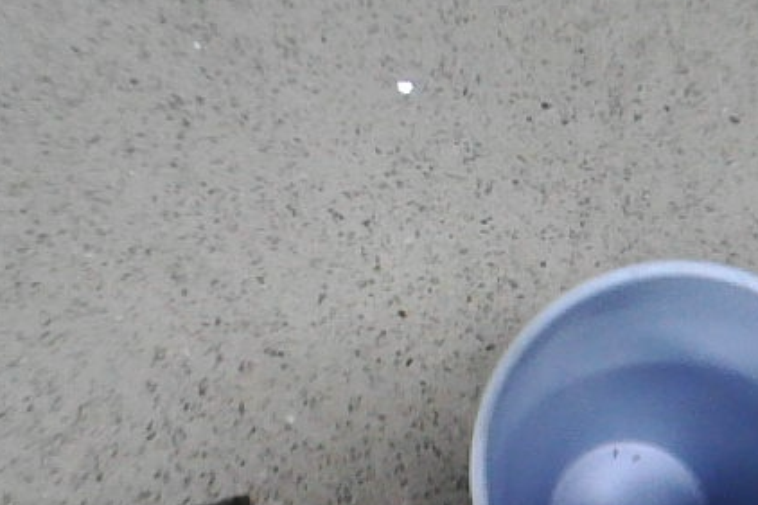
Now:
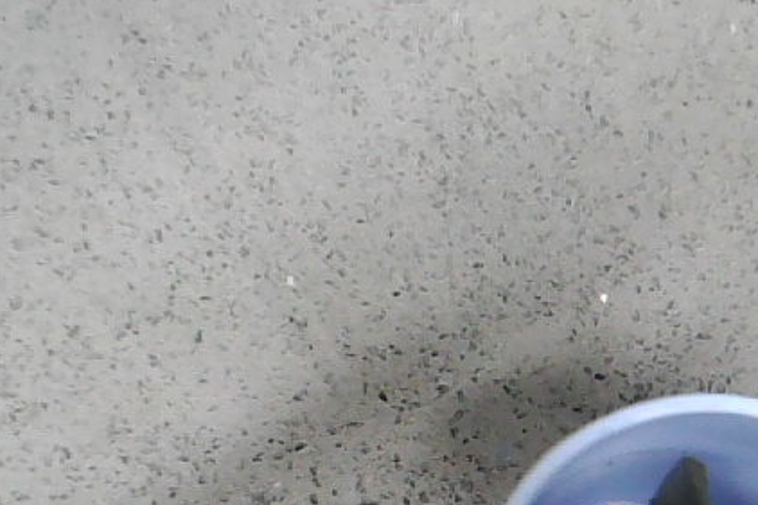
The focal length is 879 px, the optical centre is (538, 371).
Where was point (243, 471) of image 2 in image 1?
out of view
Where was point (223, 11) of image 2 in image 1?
out of view
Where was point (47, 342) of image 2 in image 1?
out of view
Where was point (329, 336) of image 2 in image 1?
out of view
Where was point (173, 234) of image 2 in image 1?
out of view
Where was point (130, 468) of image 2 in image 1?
out of view
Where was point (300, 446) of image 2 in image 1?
out of view
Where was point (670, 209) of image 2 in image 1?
out of view
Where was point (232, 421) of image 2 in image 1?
out of view
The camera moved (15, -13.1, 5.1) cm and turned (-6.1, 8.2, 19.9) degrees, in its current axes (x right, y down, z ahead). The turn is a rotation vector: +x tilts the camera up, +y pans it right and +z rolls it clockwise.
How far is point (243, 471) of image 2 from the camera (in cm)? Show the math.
In image 1: out of view, so can't triangulate
Depth by eye ≈ 24.0 cm
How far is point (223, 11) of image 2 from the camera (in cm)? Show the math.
In image 1: out of view, so can't triangulate
Depth by eye ≈ 26.4 cm
